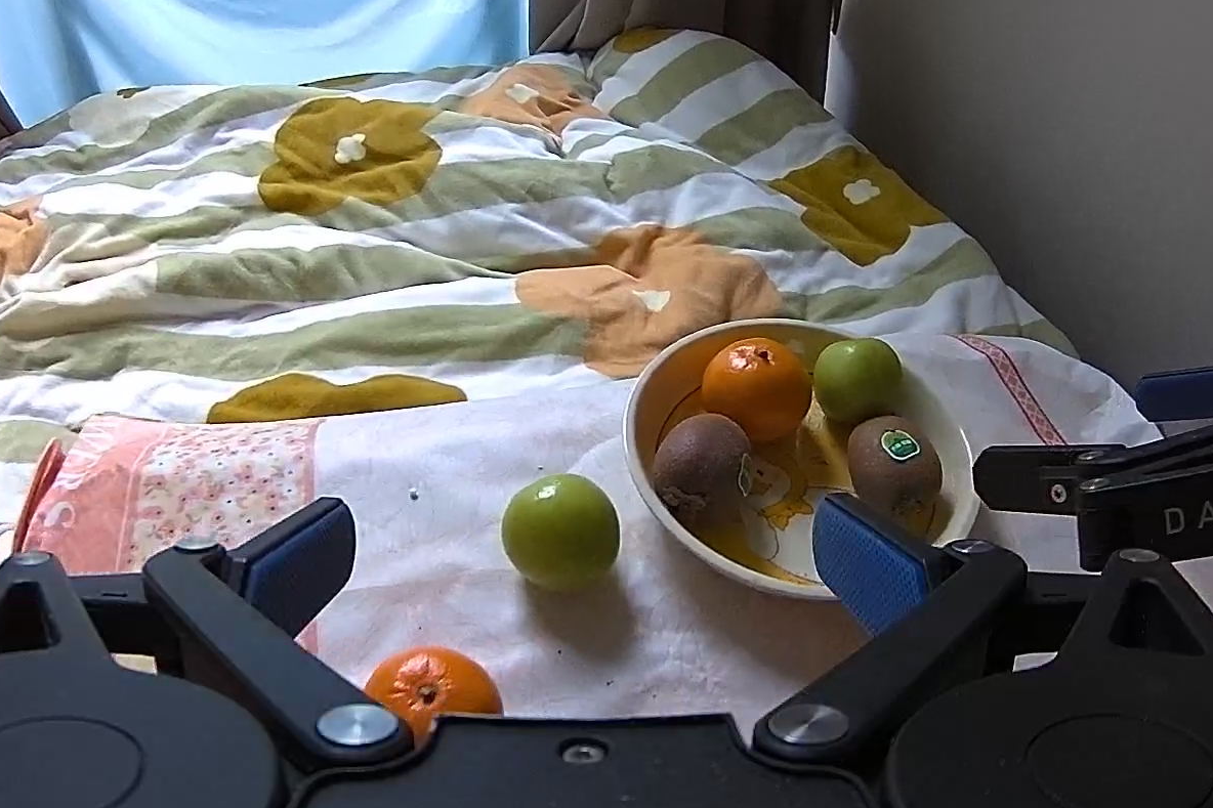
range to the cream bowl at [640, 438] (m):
0.405
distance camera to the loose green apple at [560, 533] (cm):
34.1
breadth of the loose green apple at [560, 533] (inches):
2.2
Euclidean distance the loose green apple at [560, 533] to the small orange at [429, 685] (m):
0.096
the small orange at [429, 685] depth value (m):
0.275
